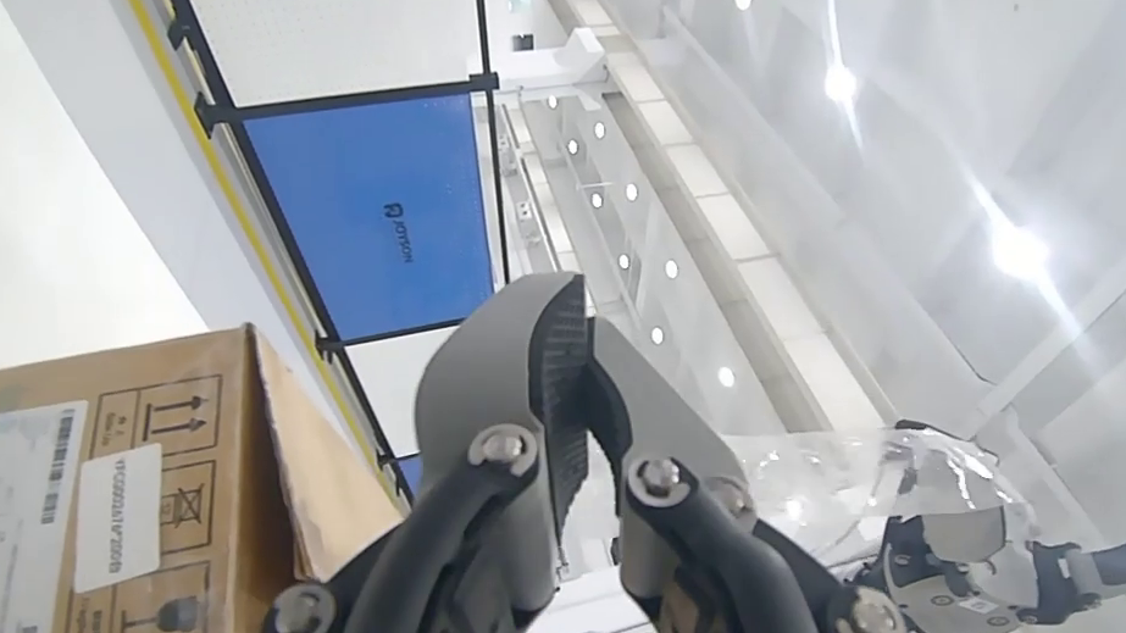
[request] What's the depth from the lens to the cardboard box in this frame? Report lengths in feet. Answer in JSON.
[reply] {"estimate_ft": 0.6}
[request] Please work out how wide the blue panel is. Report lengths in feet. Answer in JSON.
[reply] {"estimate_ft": 3.1}
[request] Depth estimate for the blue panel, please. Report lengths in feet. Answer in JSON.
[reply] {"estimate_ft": 9.1}
